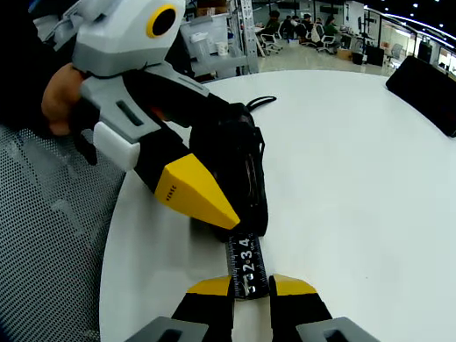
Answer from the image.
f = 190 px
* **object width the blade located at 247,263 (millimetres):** 24
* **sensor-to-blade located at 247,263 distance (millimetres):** 118
